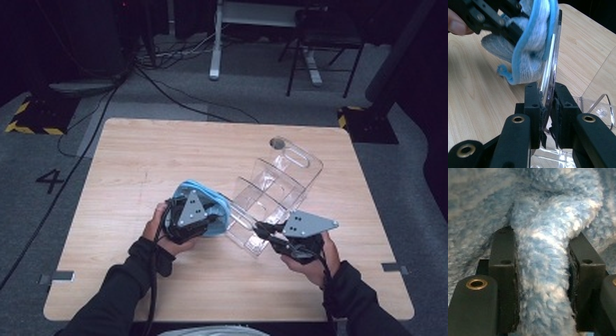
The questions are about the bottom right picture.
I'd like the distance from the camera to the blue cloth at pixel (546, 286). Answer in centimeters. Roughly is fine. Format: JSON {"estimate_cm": 8}
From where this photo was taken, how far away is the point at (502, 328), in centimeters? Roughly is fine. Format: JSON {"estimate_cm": 8}
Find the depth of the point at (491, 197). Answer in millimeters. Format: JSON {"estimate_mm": 90}
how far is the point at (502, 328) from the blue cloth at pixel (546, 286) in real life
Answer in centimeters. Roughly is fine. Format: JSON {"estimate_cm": 2}
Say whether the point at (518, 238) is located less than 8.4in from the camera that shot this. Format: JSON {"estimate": true}
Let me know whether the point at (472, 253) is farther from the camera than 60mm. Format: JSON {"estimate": true}
